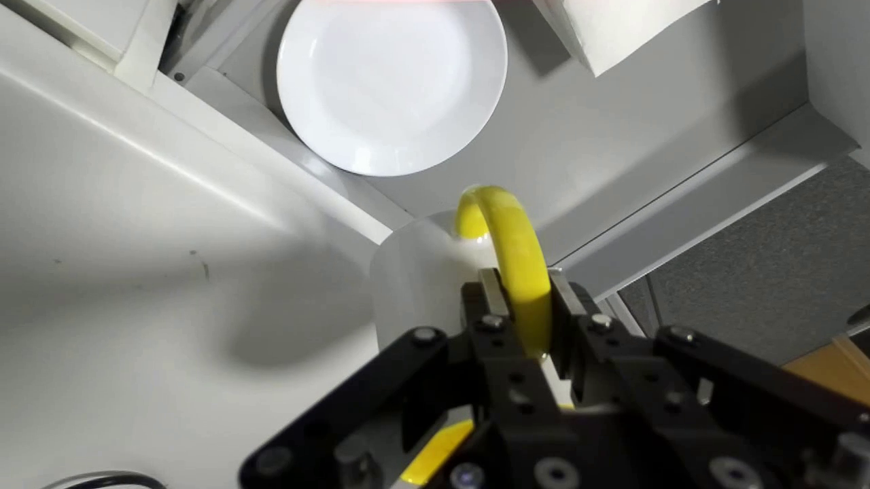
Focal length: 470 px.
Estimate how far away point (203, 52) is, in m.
0.282
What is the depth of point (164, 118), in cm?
20.3
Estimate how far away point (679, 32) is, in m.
0.434
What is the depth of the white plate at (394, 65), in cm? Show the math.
Actual size ≈ 18.7 cm
Opposite edges: (278, 88), (501, 88)
Size in the image = 501 - 278 = 223 px
Depth = focal length · actual size / size in the image = 470 · 18.7 / 223 = 39.4 cm
